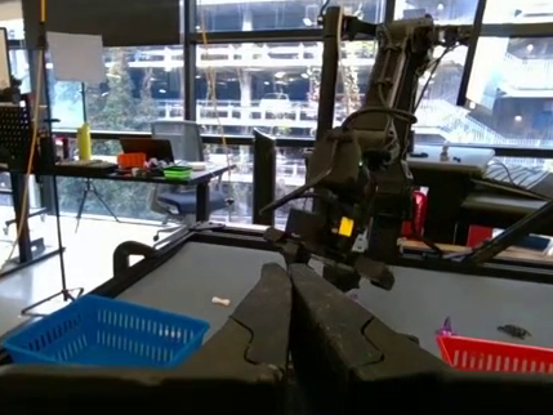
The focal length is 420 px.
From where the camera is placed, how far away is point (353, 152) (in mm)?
507

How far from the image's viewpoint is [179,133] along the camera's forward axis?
2.802 metres

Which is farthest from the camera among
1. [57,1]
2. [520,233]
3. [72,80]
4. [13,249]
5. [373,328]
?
[57,1]

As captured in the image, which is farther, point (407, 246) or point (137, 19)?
point (137, 19)

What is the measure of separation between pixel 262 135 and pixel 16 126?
133.6cm

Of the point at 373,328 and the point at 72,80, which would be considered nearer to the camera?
the point at 373,328

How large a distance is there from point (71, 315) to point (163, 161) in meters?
2.087

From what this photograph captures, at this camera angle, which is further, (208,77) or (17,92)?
(208,77)

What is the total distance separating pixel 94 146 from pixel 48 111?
2.640 feet

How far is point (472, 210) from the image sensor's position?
1.032m

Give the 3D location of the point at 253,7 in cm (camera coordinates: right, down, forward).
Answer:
(-17.4, -144.9, 303.0)

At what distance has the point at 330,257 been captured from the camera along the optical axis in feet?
1.758

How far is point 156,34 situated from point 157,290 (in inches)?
119.08

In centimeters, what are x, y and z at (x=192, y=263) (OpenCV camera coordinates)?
(-14.4, 9.6, 70.3)

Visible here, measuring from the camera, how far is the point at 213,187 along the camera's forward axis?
2.740 m

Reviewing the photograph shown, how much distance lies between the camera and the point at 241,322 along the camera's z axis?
0.073m

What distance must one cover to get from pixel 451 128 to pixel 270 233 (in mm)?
2738

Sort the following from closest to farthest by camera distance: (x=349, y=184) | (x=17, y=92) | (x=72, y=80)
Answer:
(x=349, y=184) < (x=17, y=92) < (x=72, y=80)

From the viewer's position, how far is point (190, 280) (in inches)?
24.84

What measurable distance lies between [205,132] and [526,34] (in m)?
2.248

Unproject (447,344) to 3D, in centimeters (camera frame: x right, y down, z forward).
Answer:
(15.8, 12.8, 40.0)

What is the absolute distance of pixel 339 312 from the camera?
3.09 inches

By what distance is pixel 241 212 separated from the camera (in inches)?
117.54
